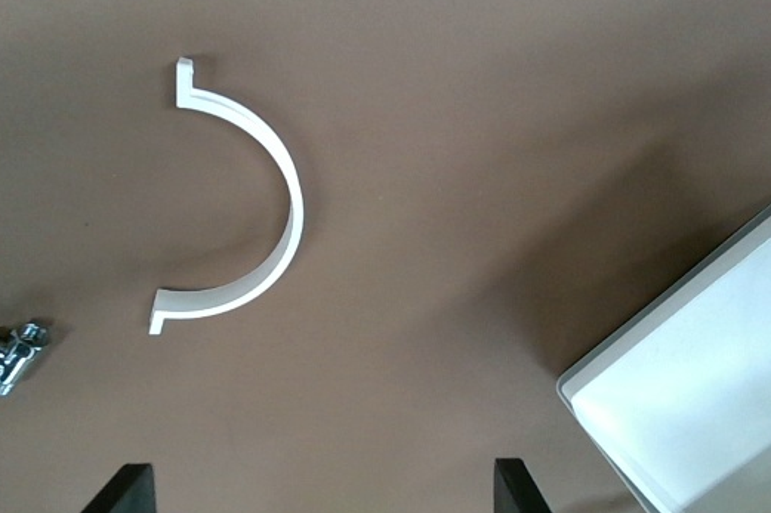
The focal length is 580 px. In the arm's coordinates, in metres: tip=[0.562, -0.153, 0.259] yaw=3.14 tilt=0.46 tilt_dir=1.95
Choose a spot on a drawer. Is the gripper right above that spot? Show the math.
Drawer: pixel (730, 396)
Where the gripper would land: (277, 170)
Offset right in the image: about 0.335 m
Offset up in the image: about -0.190 m
Image right, in the arm's axes = (cos(yaw), sin(yaw)) = (cos(3.14), sin(3.14)) = (-1.000, 0.002)
Image up, in the arm's axes = (-sin(yaw), cos(yaw)) = (-0.002, -1.000)
Move = offset right * image right + offset up * image up = 0.335 * (-1.000, 0.002) + (-0.190) * (-0.002, -1.000) = (-0.335, 0.191) m
Goal = tip + move = (0.562, -0.153) + (-0.335, 0.191) = (0.227, 0.038) m
Length of the move = sqrt((-0.335)^2 + 0.191^2) = 0.386 m
Lined up (within 0.02 m)? 0.386 >= 0.02, so no
